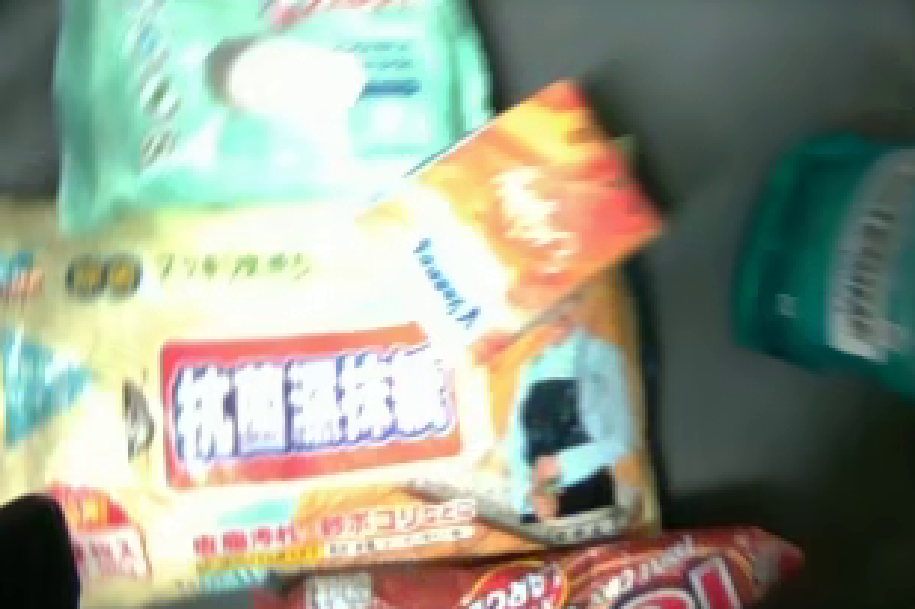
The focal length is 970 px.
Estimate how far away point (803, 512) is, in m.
0.334
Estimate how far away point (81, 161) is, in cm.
27.6
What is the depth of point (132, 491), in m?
0.267
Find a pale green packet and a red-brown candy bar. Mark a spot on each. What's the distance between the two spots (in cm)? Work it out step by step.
Pale green packet: pixel (271, 75), depth ≈ 27.8 cm
Red-brown candy bar: pixel (687, 574), depth ≈ 29.7 cm
Gap in the image plane ≈ 19.5 cm
Depth gap = 29.7 - 27.8 = 1.9 cm
Straight-line distance = √(gap in the image plane² + depth gap²) = √(19.5² + 1.9²) = 19.6 cm
